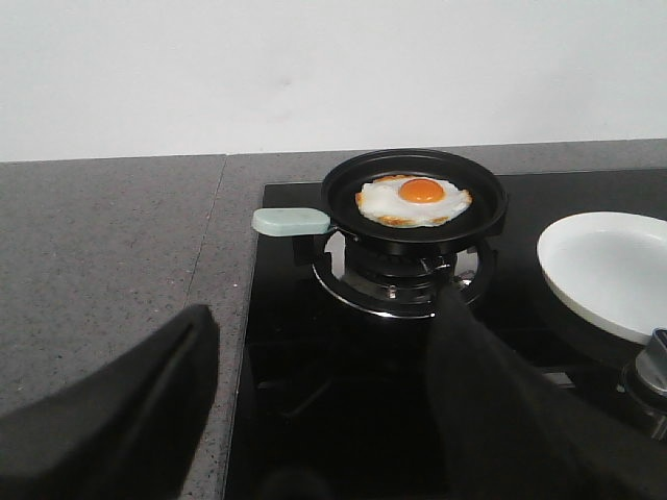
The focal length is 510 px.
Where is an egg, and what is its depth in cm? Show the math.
Position in the image: (394, 200)
Opposite edges: (356, 201), (471, 201)
Span in the image = 471 - 356 = 115 px
Real span: about 10.5 cm
Distance from the camera = focal length * real span / span in the image = 510 * 10.5 / 115 = 46.6 cm
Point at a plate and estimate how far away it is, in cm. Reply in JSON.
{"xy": [602, 259], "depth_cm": 50.8}
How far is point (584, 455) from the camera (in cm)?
6.7
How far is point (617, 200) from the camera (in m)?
0.613
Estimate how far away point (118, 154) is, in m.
0.738
